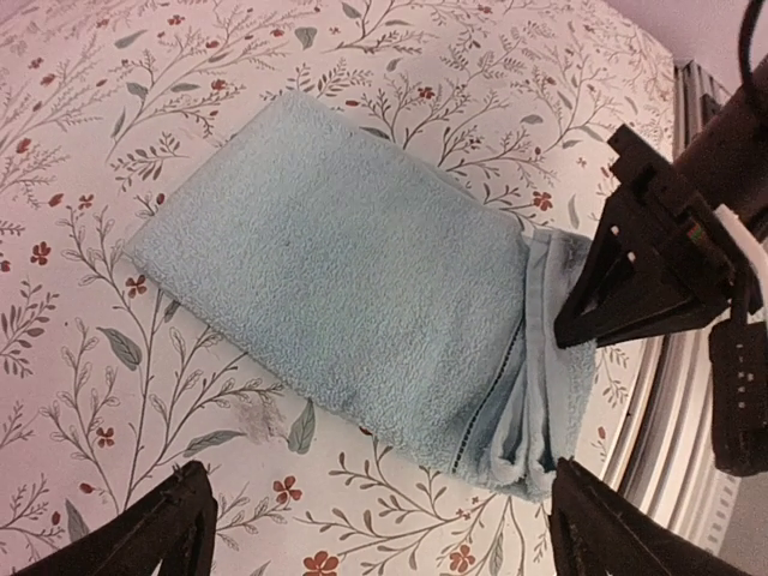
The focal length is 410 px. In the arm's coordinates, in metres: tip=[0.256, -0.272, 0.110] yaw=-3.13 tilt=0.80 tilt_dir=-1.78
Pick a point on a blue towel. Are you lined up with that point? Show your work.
Blue towel: at (348, 288)
Spot straight below the gripper: (334, 451)
Error right in the picture ≈ 0.005 m
Error up in the picture ≈ 0.085 m
Picture right, in the arm's axes = (cos(yaw), sin(yaw)) = (cos(-3.13), sin(-3.13)) = (-1.000, -0.012)
Picture up, in the arm's axes = (-sin(yaw), cos(yaw)) = (0.012, -1.000)
Move = error right * picture right + error up * picture up = 0.005 * (-1.000, -0.012) + 0.085 * (0.012, -1.000) = (-0.004, -0.085) m
Target = tip + move = (0.256, -0.272) + (-0.004, -0.085) = (0.252, -0.357) m
Distance to move = sqrt((-0.004)^2 + (-0.085)^2) = 0.085 m
Lined up (within 0.02 m)? 0.085 >= 0.02, so no
